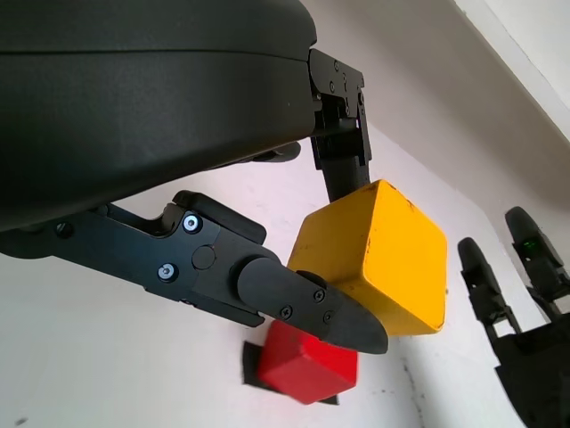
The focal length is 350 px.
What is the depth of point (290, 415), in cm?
22.0
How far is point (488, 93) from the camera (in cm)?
51.5
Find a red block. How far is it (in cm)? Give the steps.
Position in the image: (301, 366)
Endpoints: (263, 351), (352, 386)
Span in pixels = √((352 − 263)² + (386 − 351)²) = 96 px
Actual span ≈ 5.9 cm
Distance from the camera = focal length × actual span / span in pixels = 350 × 5.9 / 96 = 21.5 cm
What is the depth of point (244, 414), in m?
0.20
